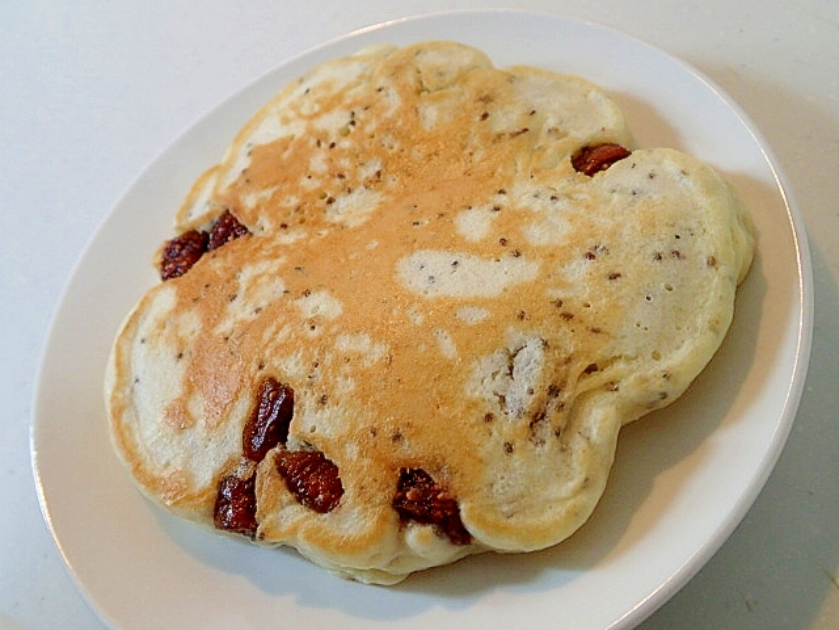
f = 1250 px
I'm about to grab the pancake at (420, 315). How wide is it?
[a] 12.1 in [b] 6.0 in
[b]

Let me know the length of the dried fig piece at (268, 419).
0.7 in.

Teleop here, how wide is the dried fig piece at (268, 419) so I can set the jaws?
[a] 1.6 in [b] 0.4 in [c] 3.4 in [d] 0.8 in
[b]

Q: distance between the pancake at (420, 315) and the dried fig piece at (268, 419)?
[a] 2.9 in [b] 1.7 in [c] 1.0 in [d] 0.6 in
[b]

